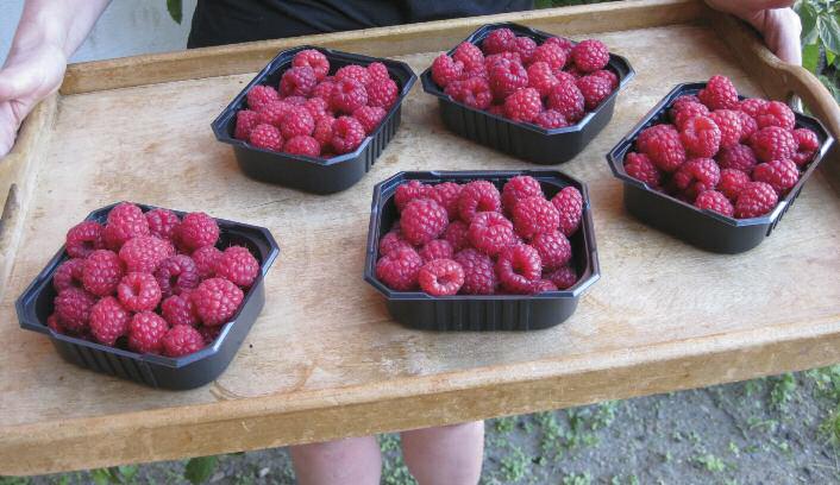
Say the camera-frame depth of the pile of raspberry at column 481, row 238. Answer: 70 centimetres
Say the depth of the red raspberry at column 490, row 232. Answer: 70 centimetres
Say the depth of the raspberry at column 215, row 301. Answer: 67 centimetres
